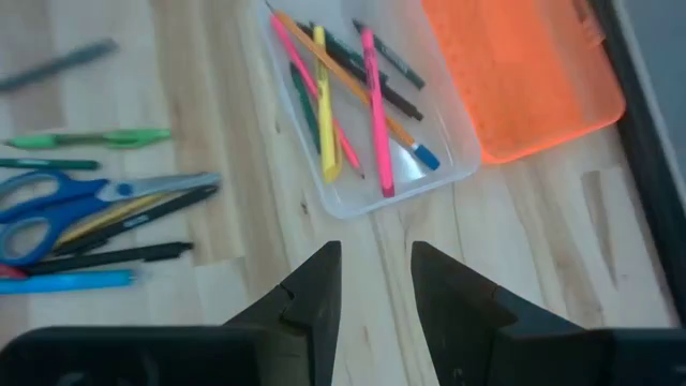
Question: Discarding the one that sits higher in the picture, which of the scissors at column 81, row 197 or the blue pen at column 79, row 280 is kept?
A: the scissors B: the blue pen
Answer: B

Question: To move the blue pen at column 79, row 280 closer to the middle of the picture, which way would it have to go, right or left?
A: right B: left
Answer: A

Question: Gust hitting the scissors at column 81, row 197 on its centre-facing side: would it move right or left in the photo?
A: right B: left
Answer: B

